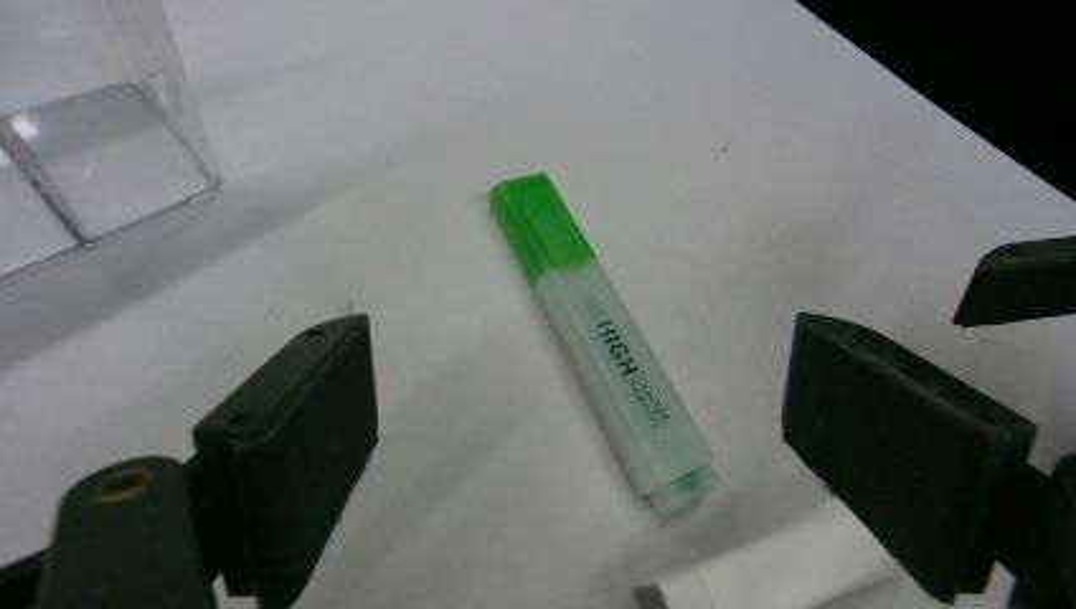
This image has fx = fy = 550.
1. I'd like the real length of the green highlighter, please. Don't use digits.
One hundred nineteen millimetres.
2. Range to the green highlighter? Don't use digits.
One hundred seventy-two millimetres.
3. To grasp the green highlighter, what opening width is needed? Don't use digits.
Twenty-three millimetres.
